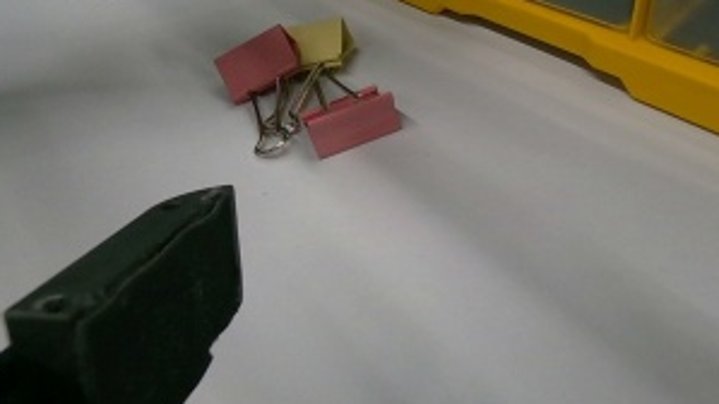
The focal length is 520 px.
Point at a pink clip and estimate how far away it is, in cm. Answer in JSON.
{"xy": [359, 119], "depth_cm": 24.4}
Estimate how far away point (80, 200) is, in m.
0.240
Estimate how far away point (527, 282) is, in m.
0.187
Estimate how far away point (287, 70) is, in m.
0.273
